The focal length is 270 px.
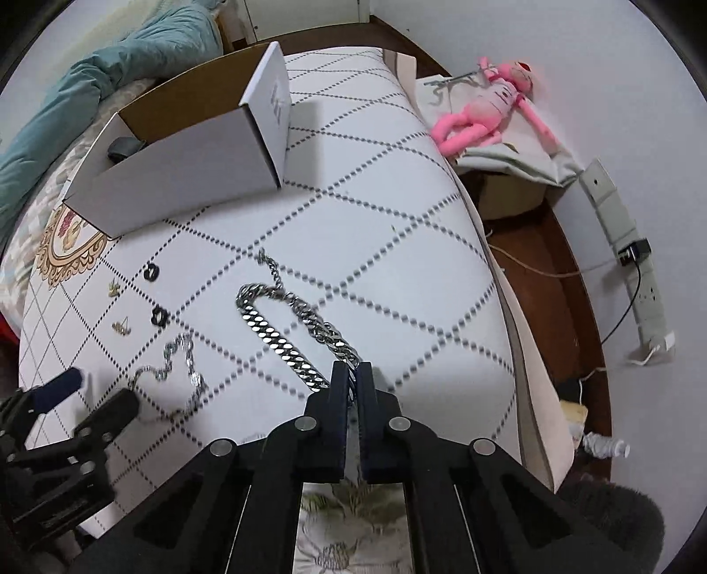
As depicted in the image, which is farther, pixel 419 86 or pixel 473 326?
pixel 419 86

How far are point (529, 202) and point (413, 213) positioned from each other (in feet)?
1.894

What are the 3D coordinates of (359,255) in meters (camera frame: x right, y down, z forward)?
(0.004, -0.025, 0.149)

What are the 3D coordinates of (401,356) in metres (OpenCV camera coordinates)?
(0.025, 0.027, 0.132)

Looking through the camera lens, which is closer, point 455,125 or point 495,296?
point 495,296

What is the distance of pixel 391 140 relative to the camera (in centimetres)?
17.4

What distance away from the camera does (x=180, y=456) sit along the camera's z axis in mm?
121

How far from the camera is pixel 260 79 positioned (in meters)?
0.112

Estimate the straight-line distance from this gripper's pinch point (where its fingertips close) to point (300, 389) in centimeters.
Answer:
2.8

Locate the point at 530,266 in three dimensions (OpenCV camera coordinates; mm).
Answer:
(460, -88, 589)

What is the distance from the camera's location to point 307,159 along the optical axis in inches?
6.91

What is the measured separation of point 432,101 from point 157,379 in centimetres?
75.6

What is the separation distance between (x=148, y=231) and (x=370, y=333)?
0.192 metres

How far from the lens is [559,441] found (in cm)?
12.5

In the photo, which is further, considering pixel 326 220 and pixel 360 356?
pixel 326 220

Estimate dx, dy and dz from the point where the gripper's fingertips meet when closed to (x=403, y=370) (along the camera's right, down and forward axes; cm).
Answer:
(2.5, -0.2, 0.0)

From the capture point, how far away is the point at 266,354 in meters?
0.137

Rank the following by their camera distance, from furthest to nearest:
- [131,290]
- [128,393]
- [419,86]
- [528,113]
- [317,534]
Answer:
[419,86], [528,113], [131,290], [128,393], [317,534]

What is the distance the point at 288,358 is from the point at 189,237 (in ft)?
0.371

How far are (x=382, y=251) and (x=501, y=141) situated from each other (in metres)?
0.594

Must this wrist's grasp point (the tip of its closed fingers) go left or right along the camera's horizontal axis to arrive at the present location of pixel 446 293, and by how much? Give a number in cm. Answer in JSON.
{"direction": "right", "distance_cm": 4.9}

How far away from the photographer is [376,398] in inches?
3.57

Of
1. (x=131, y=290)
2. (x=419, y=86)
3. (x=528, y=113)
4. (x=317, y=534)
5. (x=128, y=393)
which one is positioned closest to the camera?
(x=317, y=534)

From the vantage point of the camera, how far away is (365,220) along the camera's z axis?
0.511ft

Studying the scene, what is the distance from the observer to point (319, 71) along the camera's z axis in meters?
0.222

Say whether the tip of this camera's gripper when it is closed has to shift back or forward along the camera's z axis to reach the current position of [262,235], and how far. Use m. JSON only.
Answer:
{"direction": "forward", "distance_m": 0.029}

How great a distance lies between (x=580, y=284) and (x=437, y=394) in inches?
25.52
